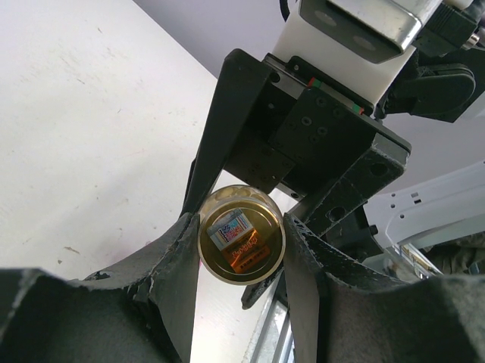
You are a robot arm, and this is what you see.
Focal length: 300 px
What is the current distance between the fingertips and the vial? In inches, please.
~0.8 inches

